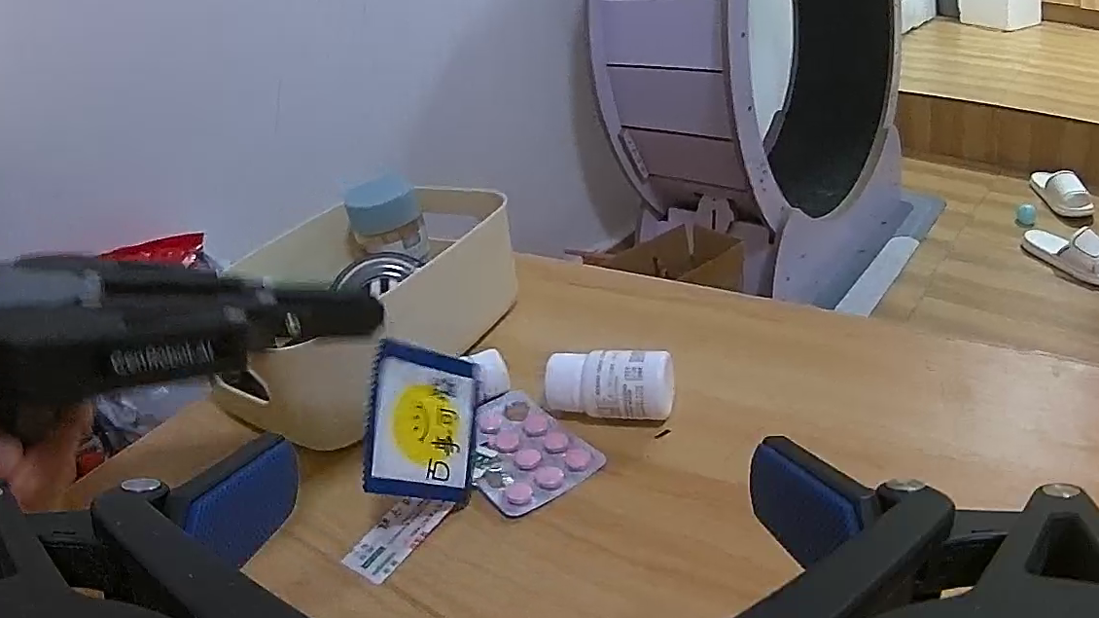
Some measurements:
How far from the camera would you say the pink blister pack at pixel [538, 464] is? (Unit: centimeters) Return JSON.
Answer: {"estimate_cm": 33.0}
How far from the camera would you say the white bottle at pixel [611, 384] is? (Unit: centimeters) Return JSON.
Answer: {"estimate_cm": 33.5}
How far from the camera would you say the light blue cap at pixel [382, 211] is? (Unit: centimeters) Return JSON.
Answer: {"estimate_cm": 46.1}
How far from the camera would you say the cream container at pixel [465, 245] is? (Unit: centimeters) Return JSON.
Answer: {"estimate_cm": 40.9}
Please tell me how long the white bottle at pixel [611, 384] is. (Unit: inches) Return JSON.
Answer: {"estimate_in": 2.5}
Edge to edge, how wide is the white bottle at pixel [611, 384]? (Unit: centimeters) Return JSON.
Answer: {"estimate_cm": 3.4}
